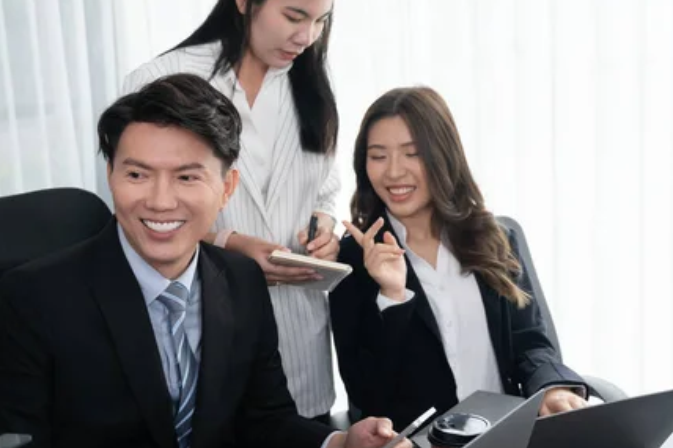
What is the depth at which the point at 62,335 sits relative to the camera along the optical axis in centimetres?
127

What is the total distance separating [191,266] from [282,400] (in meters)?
0.29

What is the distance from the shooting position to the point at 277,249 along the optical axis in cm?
164

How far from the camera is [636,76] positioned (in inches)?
88.1

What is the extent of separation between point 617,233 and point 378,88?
34.9 inches

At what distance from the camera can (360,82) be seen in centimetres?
277

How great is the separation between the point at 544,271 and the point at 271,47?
116 cm

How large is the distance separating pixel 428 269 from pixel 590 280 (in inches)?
32.0

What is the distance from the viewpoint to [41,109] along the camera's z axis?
2535 millimetres

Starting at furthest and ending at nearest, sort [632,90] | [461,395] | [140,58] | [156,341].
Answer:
[140,58], [632,90], [461,395], [156,341]

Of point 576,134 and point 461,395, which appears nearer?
point 461,395

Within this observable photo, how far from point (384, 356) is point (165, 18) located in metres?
1.67

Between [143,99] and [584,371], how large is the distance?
1655 millimetres

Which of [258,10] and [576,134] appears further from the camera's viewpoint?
[576,134]

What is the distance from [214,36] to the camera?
183cm

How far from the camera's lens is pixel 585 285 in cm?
243

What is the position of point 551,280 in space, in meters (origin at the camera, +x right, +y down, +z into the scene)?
(0.63, 0.17, 2.48)

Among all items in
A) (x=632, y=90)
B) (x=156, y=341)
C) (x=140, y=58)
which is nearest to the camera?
(x=156, y=341)

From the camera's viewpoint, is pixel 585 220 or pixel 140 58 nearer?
pixel 585 220

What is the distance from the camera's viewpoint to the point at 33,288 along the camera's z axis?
4.18 feet

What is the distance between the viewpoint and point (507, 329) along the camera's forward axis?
178 centimetres

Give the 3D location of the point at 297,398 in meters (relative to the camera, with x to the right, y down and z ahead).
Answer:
(-0.09, 0.39, 1.92)

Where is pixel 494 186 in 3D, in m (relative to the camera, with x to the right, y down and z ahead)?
(0.48, -0.11, 2.54)
